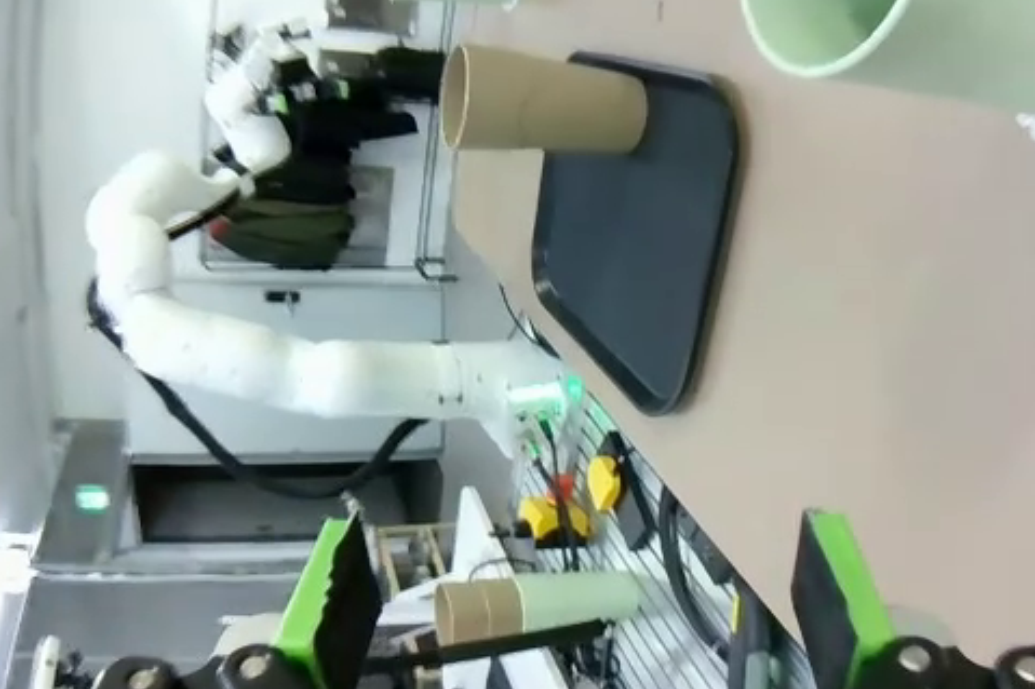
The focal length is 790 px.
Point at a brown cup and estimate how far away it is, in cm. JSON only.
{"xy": [504, 100], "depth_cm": 57.5}
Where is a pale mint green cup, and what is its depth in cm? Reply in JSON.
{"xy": [1014, 39], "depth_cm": 20.0}
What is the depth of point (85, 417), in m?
4.11
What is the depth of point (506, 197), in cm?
97.8
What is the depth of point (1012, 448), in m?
0.32
